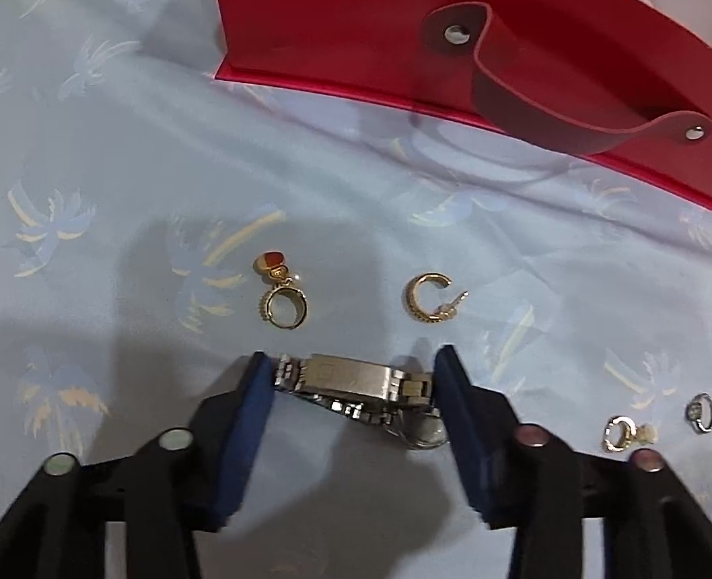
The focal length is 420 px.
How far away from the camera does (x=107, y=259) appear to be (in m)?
0.132

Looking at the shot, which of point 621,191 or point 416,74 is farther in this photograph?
point 621,191

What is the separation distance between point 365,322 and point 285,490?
0.202 ft

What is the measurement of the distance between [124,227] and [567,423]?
181 millimetres

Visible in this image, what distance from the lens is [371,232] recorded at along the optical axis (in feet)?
0.489

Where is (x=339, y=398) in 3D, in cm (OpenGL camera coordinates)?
(-0.5, -3.3, -12.3)

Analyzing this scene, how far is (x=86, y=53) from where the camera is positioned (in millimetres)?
161

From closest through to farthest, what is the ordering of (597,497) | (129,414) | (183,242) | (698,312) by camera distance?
(597,497)
(129,414)
(183,242)
(698,312)

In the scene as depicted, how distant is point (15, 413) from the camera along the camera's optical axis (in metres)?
0.108

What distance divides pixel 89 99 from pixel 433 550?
0.773ft

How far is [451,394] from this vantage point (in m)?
0.102

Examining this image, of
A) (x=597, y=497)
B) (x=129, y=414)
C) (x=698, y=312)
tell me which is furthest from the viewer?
(x=698, y=312)

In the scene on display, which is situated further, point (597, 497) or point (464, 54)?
point (464, 54)

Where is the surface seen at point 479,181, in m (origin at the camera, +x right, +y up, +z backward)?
(0.052, 0.045, -0.164)

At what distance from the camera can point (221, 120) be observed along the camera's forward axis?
0.157 metres

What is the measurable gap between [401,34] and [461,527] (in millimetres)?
179

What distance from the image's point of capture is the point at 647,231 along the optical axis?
171mm

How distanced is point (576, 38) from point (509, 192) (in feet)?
0.235

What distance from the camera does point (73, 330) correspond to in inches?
4.81

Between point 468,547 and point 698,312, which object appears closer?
point 468,547

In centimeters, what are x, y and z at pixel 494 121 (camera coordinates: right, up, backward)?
(5.0, 6.0, -13.5)

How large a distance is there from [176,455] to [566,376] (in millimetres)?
135

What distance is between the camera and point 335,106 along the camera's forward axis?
0.550 ft
